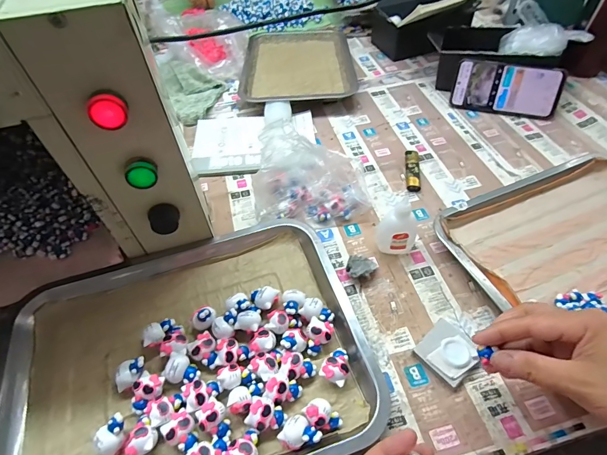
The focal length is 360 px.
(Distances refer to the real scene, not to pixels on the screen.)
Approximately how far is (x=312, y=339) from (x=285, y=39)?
67.7 centimetres

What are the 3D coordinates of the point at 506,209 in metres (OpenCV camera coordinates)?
(0.267, -0.024, 0.469)

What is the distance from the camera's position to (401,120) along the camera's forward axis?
608 millimetres

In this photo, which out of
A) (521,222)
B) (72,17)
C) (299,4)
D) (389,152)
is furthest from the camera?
(299,4)

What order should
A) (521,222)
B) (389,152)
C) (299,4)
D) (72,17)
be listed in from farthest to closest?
(299,4) → (389,152) → (521,222) → (72,17)

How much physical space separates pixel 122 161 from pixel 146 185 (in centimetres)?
3.0

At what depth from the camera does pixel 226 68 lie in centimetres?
68.9

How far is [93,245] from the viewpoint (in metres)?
0.442

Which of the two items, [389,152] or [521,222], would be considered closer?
[521,222]

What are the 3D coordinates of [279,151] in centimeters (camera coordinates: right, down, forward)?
(-3.0, -9.6, 45.0)

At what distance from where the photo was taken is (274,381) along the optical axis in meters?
0.324

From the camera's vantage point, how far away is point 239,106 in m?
0.647

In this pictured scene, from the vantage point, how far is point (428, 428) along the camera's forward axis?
1.043 feet

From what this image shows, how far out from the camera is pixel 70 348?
36.8 centimetres

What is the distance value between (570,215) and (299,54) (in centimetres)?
57.1

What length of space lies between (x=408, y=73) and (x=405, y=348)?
1.794 ft

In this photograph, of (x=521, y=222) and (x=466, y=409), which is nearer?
(x=466, y=409)

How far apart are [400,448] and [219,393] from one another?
0.168m

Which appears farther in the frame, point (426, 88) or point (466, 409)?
point (426, 88)

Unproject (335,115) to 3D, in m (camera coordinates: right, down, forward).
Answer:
(0.055, -0.195, 0.621)

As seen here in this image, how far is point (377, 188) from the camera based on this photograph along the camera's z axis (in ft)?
1.679

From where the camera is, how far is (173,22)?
2.345 ft

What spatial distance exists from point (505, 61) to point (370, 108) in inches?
8.74
